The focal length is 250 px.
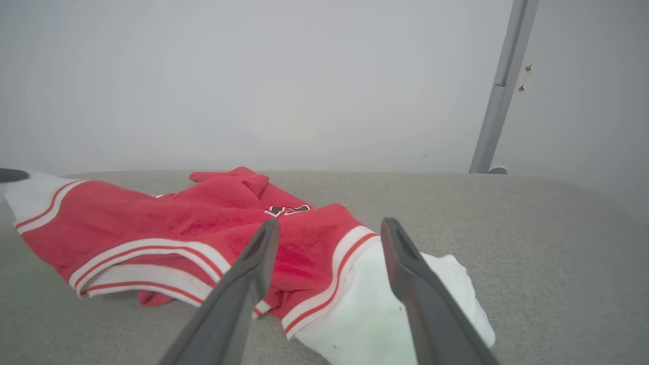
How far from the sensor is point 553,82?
498 millimetres

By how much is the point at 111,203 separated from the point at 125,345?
0.120 meters

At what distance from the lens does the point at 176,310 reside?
0.733 ft

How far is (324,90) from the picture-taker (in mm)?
531

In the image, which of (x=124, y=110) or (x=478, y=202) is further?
(x=124, y=110)

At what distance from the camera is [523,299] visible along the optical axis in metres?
0.212

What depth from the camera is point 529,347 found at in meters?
0.180

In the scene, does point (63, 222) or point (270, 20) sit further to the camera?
point (270, 20)

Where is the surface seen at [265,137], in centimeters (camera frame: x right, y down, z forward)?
(-13.8, -10.7, 60.2)

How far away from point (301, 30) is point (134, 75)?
39.6cm

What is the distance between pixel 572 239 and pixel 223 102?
0.630 m

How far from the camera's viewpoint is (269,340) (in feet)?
0.649

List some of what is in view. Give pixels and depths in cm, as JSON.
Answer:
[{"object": "metal post", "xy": [500, 86], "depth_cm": 51.5}, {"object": "pale wall", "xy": [254, 76], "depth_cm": 53.1}]

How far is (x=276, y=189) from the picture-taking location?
363mm

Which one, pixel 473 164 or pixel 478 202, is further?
pixel 473 164

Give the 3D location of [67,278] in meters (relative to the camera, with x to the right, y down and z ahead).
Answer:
(-0.215, 0.080, 0.202)

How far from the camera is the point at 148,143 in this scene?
2.071ft

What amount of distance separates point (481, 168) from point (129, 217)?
0.691 m
